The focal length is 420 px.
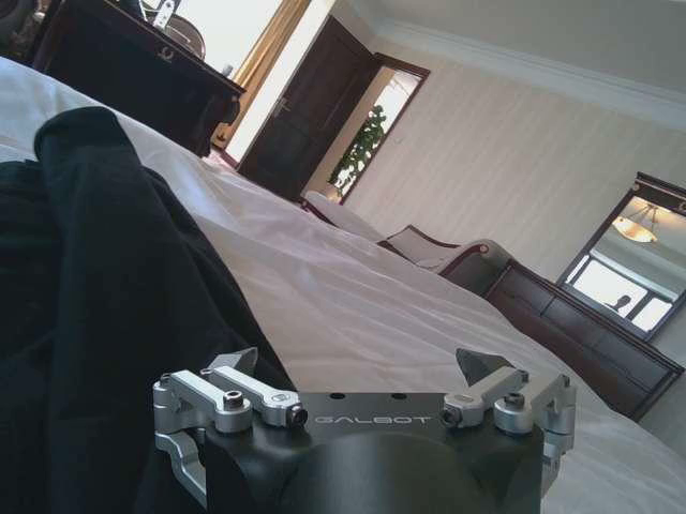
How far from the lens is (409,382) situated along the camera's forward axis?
1.341ft

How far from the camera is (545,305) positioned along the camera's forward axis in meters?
2.780

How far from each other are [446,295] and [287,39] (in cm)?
442.8

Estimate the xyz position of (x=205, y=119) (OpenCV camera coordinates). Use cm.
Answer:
(-101.6, -108.4, 318.3)

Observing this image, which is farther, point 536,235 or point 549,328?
point 536,235

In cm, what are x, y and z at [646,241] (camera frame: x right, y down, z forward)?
(214.4, -13.8, 288.8)

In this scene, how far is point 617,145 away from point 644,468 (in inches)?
127.29

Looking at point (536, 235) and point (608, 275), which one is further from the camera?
point (536, 235)

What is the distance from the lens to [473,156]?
3923 millimetres

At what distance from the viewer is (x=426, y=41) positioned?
4.539m

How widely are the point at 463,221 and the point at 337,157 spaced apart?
7.086 ft

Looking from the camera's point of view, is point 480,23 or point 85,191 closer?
point 85,191

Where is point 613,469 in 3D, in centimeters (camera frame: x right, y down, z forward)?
(37.2, 28.2, 56.2)

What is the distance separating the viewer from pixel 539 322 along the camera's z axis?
109.16 inches

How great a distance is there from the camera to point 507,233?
11.646 feet

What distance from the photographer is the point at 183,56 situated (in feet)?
8.703

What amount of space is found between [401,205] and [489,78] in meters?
1.461

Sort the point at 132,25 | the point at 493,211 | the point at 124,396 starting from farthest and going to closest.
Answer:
the point at 493,211
the point at 132,25
the point at 124,396

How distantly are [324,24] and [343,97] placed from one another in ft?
2.775

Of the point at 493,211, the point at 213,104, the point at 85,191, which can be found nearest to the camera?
the point at 85,191

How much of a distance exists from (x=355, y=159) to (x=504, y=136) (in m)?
1.987

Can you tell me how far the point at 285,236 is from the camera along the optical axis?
62.5 cm

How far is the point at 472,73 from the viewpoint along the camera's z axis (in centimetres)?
413.9
